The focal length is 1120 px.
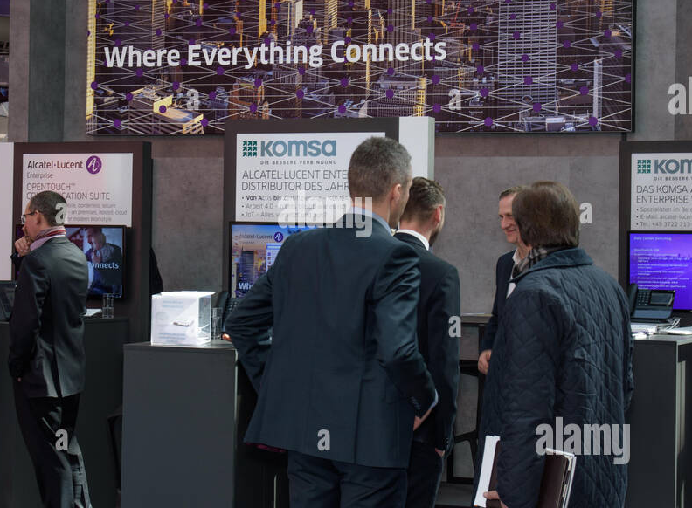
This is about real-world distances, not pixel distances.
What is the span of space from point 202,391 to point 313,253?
3.17ft

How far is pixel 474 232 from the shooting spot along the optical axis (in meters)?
7.13

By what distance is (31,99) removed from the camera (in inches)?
294

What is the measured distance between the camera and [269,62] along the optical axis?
732 cm

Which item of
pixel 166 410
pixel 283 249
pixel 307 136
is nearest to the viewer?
pixel 283 249

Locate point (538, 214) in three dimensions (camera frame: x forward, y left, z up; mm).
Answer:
(2816, -483, 100)

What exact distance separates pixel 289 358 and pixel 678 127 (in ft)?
14.5

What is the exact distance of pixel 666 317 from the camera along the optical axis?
539 centimetres

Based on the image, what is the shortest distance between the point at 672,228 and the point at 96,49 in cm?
410

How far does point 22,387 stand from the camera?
15.7 ft

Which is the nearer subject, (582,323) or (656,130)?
(582,323)

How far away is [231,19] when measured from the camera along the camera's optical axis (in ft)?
24.3

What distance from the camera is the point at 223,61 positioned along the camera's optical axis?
7.40 meters

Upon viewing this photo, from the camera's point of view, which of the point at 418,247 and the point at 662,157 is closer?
the point at 418,247

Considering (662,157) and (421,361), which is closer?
(421,361)

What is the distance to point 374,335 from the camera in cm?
310

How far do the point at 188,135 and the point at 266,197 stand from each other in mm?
2343

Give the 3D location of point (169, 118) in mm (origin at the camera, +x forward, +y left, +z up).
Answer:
(7519, 1187, 916)

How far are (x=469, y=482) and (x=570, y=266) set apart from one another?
4279 mm

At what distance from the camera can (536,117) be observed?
22.8 feet

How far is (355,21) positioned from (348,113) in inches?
23.2

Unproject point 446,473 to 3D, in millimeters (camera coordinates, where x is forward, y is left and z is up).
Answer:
(6738, -607, -1322)

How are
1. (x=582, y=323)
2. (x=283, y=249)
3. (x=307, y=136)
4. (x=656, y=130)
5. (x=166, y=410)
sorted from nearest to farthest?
(x=582, y=323) < (x=283, y=249) < (x=166, y=410) < (x=307, y=136) < (x=656, y=130)
